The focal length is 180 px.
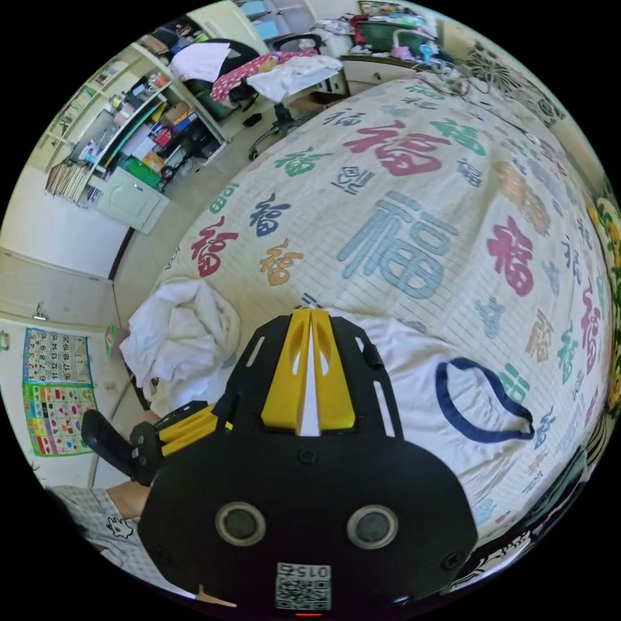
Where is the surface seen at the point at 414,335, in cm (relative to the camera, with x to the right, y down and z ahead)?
(13.6, 2.6, 21.6)

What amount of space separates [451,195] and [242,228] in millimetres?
385

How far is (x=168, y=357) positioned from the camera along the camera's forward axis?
0.678ft

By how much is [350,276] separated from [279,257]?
116 millimetres

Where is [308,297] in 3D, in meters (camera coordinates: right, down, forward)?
(-0.004, -0.026, 0.260)

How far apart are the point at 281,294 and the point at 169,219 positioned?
1693mm

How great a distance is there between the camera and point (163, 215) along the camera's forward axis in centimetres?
122.6

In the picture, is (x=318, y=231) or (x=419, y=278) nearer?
(x=419, y=278)

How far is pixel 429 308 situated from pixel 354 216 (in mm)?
176

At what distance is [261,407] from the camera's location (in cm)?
6.3

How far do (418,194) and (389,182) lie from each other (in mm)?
54

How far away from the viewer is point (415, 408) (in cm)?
20.3

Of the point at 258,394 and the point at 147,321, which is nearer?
the point at 258,394

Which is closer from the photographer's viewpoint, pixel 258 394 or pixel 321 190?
pixel 258 394

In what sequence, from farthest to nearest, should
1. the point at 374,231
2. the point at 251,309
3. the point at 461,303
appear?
1. the point at 251,309
2. the point at 374,231
3. the point at 461,303

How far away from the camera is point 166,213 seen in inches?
47.75

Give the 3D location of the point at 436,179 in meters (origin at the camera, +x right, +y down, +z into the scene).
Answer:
(0.222, -0.242, 0.224)

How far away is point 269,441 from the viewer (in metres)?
0.048

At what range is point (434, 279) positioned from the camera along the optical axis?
8.48 inches

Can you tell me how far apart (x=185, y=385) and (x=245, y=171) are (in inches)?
19.21

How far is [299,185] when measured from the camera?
11.41 inches

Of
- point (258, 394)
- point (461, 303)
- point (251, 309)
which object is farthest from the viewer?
point (251, 309)

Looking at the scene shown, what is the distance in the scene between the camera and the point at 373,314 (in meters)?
0.234
